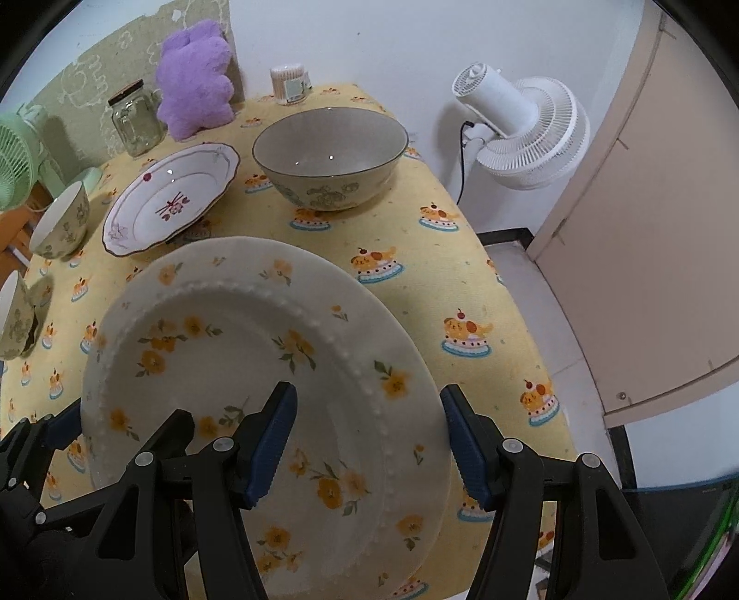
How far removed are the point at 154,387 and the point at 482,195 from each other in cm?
103.1

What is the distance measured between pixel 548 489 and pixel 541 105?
612 millimetres

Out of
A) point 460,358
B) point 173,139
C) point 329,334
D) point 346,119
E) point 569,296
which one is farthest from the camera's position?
point 569,296

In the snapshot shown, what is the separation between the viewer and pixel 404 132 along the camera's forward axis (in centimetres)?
19.7

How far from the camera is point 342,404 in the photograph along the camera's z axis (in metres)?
0.113

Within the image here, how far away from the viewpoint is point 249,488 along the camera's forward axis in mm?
60

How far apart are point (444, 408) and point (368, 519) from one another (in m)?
0.058

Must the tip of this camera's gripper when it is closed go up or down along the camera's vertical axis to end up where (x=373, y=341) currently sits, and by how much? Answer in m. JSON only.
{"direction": "up", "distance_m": 0.027}

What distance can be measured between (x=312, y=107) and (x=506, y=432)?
486mm

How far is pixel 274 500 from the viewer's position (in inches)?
4.62

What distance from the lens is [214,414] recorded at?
0.126m

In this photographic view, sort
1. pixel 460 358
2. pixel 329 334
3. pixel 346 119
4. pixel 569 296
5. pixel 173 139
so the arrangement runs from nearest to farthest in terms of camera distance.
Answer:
pixel 329 334, pixel 460 358, pixel 346 119, pixel 173 139, pixel 569 296

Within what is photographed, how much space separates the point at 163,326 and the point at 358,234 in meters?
0.169

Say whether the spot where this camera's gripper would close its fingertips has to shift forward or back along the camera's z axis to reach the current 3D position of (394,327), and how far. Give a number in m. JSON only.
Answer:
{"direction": "back", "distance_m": 0.022}

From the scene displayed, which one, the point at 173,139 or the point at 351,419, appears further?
the point at 173,139

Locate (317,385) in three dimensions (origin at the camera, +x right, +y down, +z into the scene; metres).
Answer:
(-0.022, 0.030, 0.119)

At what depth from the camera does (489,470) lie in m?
0.066

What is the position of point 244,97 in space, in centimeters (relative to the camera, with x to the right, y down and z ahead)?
(-23.6, -42.1, 38.8)

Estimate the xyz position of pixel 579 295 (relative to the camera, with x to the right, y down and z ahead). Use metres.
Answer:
(0.859, -0.086, 0.915)

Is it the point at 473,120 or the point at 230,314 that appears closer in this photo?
the point at 230,314

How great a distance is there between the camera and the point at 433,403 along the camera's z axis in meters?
0.100

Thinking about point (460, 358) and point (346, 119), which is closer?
point (460, 358)

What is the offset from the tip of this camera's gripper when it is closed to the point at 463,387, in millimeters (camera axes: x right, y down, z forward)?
(64, 11, 51)

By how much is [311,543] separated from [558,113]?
0.647 m

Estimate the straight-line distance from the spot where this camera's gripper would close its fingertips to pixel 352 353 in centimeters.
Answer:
3.4

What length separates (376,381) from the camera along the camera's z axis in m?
0.103

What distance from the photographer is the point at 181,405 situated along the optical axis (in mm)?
123
